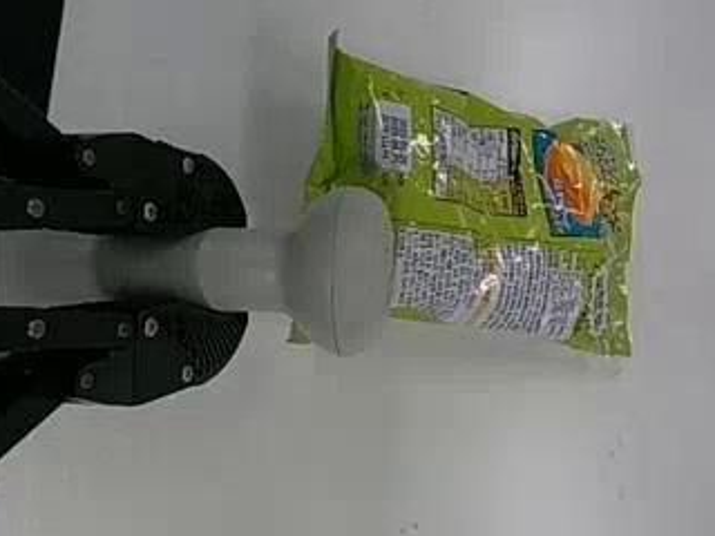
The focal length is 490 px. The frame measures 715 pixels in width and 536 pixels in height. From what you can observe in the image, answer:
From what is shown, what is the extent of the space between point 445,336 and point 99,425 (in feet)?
0.653

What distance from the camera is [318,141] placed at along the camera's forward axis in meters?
0.303

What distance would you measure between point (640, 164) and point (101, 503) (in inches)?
16.95

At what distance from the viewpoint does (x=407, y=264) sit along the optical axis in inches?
9.96

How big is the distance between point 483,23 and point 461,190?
162 millimetres

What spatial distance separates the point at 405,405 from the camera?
0.301 meters

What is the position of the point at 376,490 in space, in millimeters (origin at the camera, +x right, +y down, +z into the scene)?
(12, 133, 290)

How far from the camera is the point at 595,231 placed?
0.299 meters

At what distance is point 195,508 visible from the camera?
0.263 m

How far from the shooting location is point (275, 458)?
27.7 cm

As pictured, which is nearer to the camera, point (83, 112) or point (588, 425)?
point (83, 112)

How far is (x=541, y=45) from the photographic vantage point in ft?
1.189

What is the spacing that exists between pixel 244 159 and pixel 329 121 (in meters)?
0.056

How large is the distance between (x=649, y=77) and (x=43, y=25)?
432 mm

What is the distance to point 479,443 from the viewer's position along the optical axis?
1.023 feet

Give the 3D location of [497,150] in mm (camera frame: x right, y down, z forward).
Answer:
(85, -72, 289)

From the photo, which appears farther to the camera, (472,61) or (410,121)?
(472,61)

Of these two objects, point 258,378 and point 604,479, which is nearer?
point 258,378

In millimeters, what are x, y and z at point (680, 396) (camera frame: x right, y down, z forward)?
(257, 103, 364)

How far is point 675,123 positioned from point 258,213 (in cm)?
36.1

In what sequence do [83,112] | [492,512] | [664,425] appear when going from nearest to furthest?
[83,112]
[492,512]
[664,425]

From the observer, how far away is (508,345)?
1.069 ft

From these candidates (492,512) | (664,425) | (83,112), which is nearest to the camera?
(83,112)
